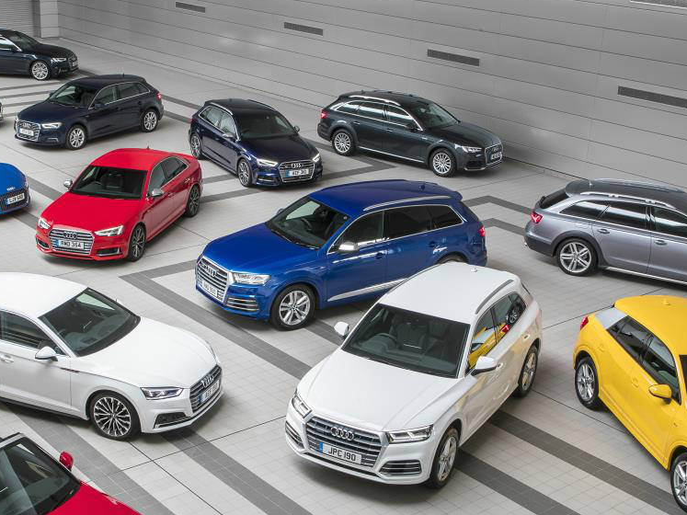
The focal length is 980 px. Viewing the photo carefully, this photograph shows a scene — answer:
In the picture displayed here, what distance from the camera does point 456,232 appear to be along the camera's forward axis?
14.8 metres

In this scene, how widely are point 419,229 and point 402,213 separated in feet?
1.21

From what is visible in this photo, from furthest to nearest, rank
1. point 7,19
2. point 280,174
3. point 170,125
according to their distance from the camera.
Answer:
point 7,19, point 170,125, point 280,174

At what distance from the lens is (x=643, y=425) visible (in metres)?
11.1

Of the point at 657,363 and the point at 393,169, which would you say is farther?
the point at 393,169

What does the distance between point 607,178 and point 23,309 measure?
1281cm

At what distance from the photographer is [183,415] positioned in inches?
424

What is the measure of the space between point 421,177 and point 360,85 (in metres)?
4.96

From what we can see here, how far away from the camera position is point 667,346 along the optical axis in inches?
433

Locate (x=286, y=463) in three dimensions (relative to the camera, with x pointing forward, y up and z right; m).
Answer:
(10.67, -2.26, -0.63)

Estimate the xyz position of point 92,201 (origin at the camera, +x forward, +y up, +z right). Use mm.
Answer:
(15958, 917, -4128)

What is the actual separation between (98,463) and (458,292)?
14.9 ft

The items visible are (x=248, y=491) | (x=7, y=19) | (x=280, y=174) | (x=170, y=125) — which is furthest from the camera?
(x=7, y=19)

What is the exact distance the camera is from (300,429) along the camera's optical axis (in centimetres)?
1020

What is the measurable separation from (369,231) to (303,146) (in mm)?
6334

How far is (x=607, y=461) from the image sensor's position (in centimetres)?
1122

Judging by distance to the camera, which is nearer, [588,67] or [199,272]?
[199,272]

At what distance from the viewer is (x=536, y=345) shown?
1238cm

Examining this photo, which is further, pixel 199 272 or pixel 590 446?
pixel 199 272

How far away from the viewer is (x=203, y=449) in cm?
1080

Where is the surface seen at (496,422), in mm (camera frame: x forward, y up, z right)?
(11853, -1976, 1809)

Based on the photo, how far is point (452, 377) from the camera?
10.6 metres

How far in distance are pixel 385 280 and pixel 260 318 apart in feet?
6.48
